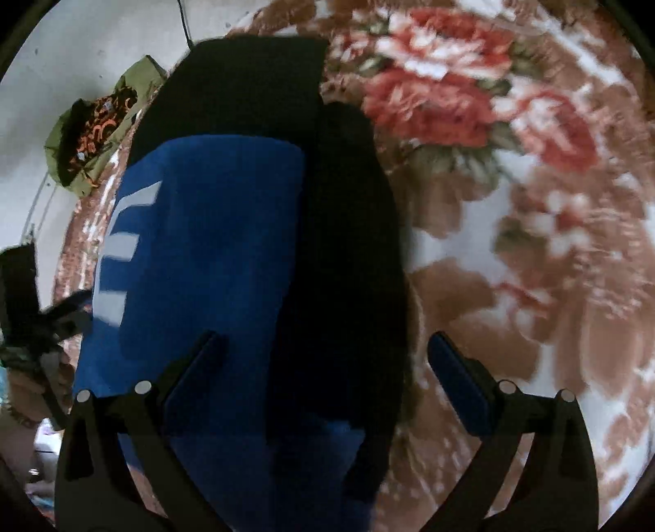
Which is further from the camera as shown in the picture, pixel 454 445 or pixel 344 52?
pixel 344 52

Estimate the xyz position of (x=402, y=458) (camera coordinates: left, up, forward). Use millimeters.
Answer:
(-47, -123, 118)

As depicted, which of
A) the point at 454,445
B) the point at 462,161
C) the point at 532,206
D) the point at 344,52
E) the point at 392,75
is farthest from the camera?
the point at 344,52

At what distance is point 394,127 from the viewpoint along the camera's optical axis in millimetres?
196

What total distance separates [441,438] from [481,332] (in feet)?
0.237

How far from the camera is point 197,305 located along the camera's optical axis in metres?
0.116

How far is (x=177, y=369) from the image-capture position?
0.076m

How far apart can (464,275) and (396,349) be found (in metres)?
0.065

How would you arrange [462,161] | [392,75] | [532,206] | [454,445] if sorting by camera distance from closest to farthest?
[454,445]
[532,206]
[462,161]
[392,75]

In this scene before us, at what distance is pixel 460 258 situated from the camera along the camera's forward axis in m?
0.150

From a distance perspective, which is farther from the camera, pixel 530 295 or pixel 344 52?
pixel 344 52

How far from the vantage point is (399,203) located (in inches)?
6.83

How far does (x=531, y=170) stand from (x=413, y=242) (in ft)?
0.411

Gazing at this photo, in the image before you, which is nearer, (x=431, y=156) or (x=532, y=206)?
(x=532, y=206)

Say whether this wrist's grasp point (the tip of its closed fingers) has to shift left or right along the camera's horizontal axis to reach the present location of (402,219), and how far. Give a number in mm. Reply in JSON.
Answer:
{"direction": "right", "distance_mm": 51}

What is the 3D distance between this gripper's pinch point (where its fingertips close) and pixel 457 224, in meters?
0.112

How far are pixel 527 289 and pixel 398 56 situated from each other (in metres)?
0.293

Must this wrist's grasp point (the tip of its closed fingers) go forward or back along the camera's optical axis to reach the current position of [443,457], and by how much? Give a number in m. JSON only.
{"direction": "back", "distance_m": 0.019}

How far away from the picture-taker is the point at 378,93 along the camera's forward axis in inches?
8.58

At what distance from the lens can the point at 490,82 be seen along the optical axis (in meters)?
0.173

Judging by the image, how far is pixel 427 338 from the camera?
142 mm

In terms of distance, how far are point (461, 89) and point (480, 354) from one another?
246 millimetres

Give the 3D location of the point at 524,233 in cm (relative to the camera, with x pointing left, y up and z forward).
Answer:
(-13.8, 2.1, 13.6)

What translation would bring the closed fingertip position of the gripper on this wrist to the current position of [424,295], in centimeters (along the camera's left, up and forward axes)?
(-6.0, 1.6, 2.2)

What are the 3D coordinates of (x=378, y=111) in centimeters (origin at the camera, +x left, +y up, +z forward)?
(-4.9, 15.0, 21.0)

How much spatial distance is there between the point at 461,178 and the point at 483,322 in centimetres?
10.6

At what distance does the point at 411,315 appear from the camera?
15.0 centimetres
